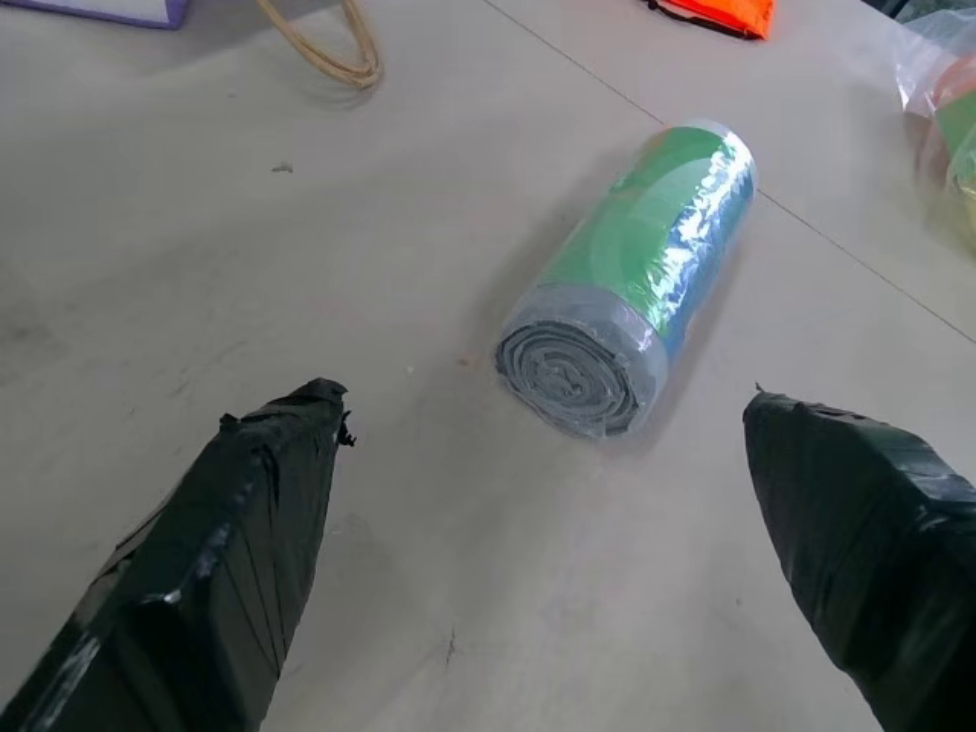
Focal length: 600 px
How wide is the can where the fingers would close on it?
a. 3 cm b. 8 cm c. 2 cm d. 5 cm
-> d
